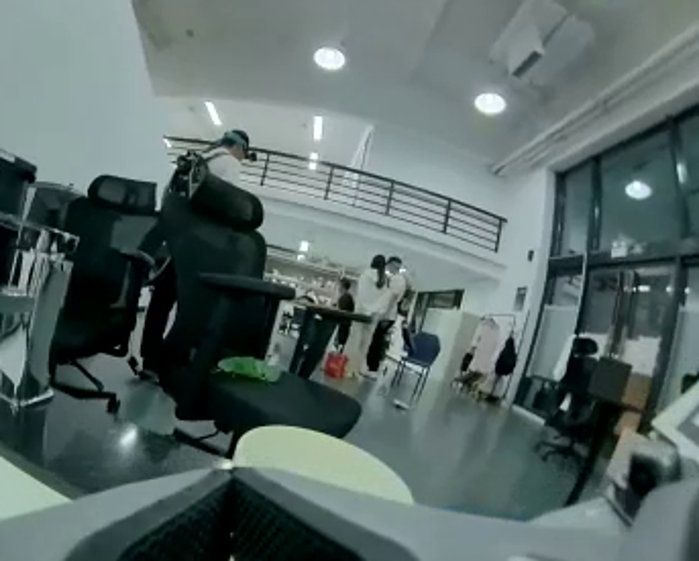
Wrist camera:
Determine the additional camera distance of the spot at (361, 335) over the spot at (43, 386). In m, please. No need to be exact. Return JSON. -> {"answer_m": 3.8}
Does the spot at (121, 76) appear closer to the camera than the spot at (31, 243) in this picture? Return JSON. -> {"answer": false}
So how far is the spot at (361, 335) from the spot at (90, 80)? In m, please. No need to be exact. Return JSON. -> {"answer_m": 3.9}
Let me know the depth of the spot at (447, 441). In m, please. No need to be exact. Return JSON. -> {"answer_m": 2.6}
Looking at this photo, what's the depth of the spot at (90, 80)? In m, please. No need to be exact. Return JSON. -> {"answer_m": 1.6}
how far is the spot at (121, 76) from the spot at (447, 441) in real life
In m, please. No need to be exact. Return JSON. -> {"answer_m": 4.4}
